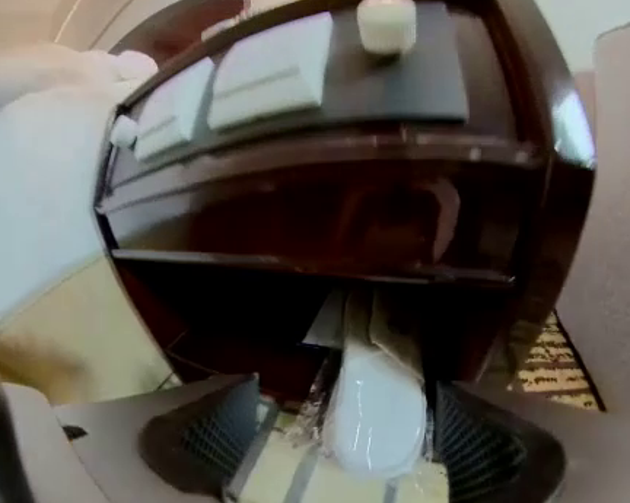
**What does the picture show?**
A gripper with dark ridged pads is around a white item in clear plastic, in front of a glossy dark brown nightstand with an open shelf and white items on top.

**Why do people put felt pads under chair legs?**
To avoid scratching the floor

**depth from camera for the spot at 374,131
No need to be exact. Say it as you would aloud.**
one hundred eight millimetres

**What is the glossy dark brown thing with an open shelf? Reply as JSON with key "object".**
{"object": "nightstand"}

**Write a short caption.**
A gripper holds a white, plastic-wrapped item by a dark wooden nightstand.

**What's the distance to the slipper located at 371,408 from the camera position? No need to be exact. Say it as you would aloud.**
one hundred seventy-three millimetres

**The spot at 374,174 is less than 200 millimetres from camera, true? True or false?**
true

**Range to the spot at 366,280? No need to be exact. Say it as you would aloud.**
one hundred thirty-five millimetres

